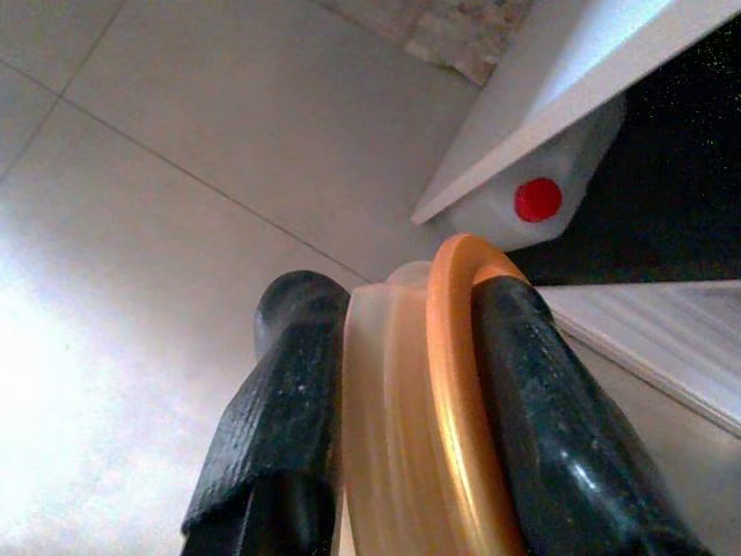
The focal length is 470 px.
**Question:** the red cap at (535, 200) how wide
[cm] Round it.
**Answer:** about 5 cm

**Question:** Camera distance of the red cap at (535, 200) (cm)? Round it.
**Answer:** about 47 cm

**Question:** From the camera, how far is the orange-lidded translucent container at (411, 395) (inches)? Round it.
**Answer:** about 3 in

